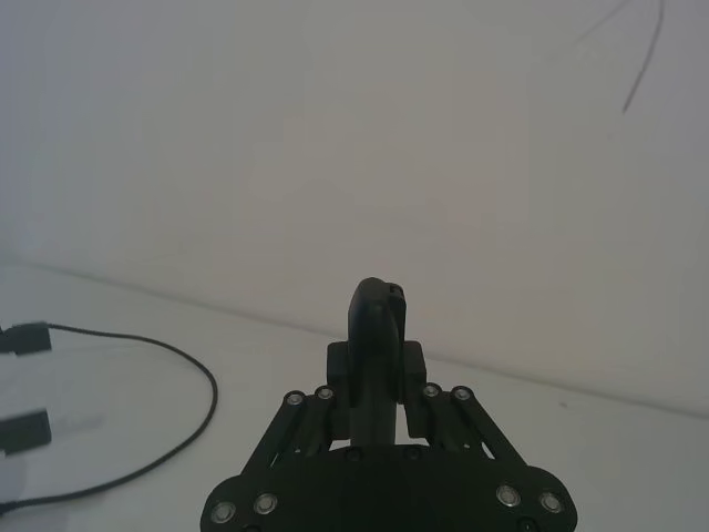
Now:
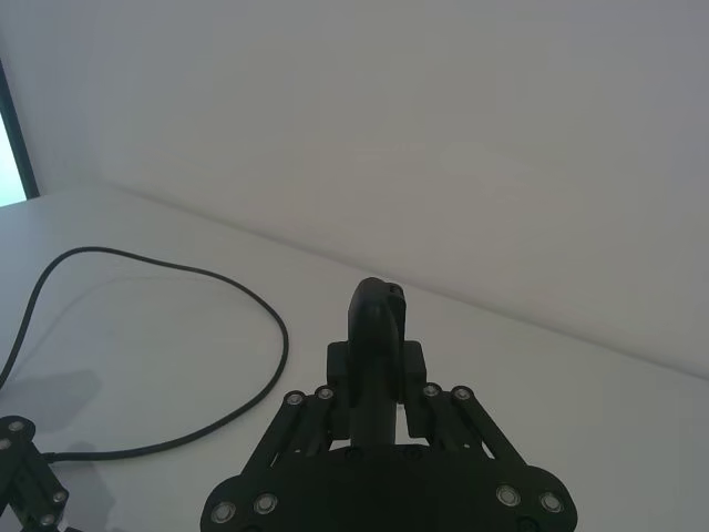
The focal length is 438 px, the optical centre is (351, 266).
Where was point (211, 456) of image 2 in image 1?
[150, 489]
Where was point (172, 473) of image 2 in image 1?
[117, 507]
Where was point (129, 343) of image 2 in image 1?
[70, 405]
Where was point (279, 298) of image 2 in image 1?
[206, 359]
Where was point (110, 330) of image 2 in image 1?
[50, 396]
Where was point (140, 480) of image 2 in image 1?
[88, 515]
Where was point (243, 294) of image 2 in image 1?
[173, 357]
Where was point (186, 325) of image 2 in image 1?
[123, 386]
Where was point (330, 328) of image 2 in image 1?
[250, 381]
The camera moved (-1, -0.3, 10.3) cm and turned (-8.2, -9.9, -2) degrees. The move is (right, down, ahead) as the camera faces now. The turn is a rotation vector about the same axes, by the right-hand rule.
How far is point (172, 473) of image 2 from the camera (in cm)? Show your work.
In image 1: (117, 507)
Lens distortion: small
Without the rotation = (117, 507) rotated by (8.2, 9.9, 2) degrees = (212, 412)
Shift in y = 412 − 473 = -61 px
Pixels from centre = 412 − 266 = 146 px
Depth = (focal length × move down − pixels from centre × move ahead) / shift = (438 × (-0.3) − 146 × 10.3) / (-61) = (-131.4 − 1503.8) / (-61) = -1635.2 / (-61) = 26.8 cm
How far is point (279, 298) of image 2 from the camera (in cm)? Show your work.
In image 1: (206, 359)
Lens distortion: small
Without the rotation = (206, 359) rotated by (8.2, 9.9, 2) degrees = (286, 289)
Shift in y = 289 − 298 = -9 px, too small to triangulate
Depth by eye ≈ 41.1 cm
